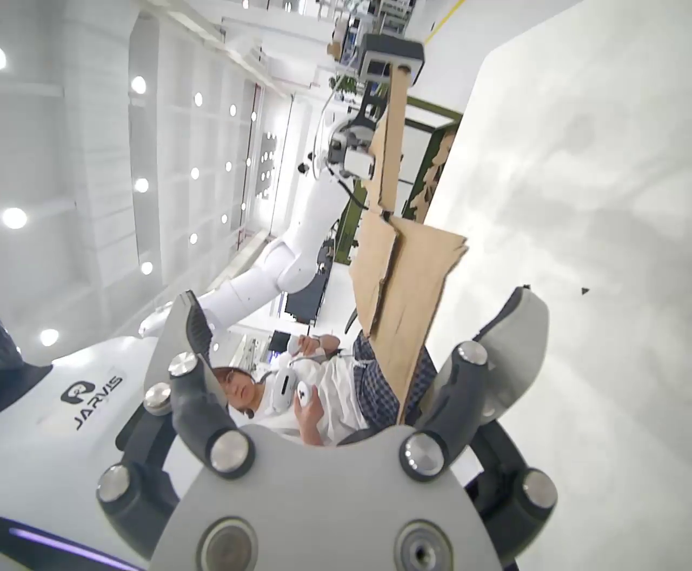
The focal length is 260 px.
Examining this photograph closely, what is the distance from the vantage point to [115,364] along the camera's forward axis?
13.11 inches

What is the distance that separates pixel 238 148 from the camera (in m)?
6.137

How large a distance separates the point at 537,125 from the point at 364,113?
0.818 feet

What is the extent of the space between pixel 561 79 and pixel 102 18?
4987mm

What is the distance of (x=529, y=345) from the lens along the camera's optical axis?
0.236ft

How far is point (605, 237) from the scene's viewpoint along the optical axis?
9.05 inches

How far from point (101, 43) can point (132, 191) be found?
79.57 inches

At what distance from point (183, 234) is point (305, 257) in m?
5.647

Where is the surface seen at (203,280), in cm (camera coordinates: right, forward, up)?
(-315.2, 603.4, -9.9)

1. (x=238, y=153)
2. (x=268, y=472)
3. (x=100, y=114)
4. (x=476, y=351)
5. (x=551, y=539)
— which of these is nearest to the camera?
(x=268, y=472)

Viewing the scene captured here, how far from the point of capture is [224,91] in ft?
17.010

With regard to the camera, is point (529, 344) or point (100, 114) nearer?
point (529, 344)

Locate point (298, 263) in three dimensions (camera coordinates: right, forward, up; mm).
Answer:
(-83, 540, 26)

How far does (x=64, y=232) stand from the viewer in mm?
3365

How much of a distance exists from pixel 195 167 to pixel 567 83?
19.724ft

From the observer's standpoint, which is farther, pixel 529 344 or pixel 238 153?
pixel 238 153

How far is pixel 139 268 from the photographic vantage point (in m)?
4.471

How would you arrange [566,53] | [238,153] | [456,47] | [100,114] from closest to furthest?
[566,53]
[456,47]
[100,114]
[238,153]

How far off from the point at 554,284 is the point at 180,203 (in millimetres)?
5877

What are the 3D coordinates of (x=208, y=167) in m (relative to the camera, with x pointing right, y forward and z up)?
(-2.738, 5.410, 2.308)

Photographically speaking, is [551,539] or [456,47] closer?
[551,539]

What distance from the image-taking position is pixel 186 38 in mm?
3878

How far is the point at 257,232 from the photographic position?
710.0cm
